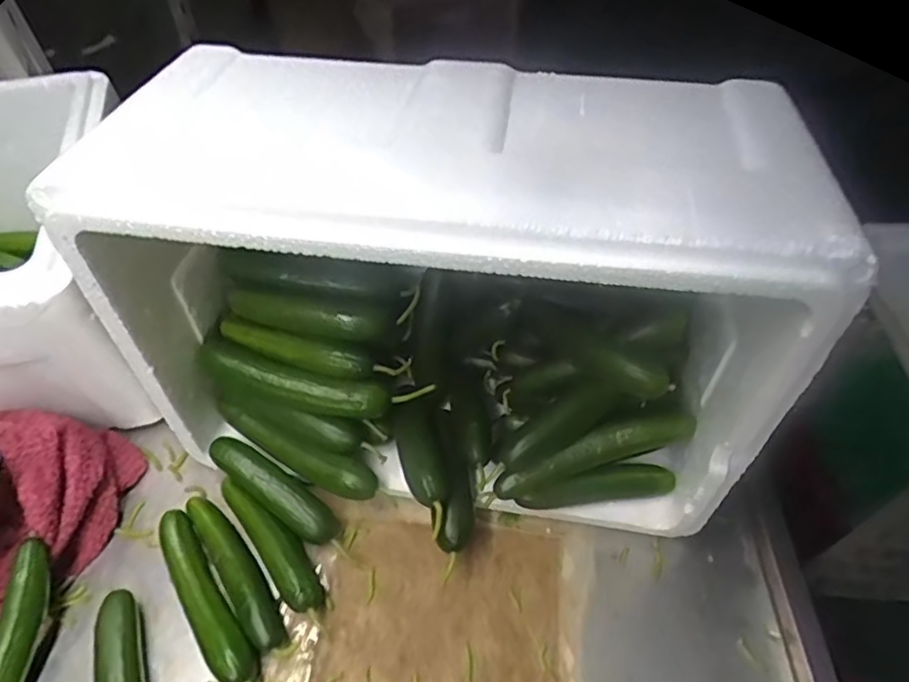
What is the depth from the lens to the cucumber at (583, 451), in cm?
44.8
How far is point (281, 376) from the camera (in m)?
0.457
